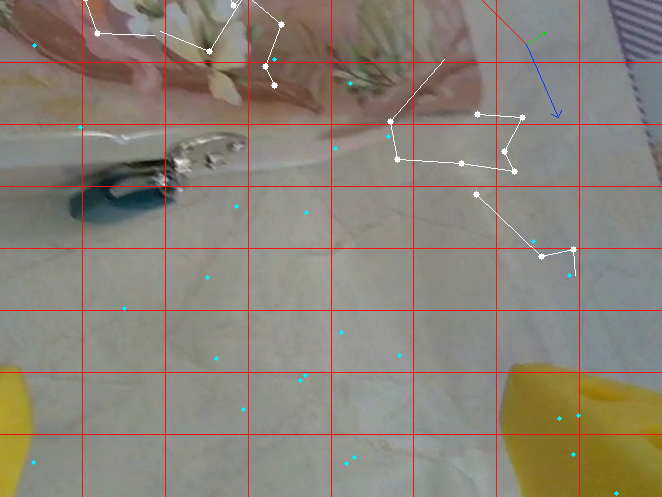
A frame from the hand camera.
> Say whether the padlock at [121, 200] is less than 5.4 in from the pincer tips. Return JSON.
{"answer": true}
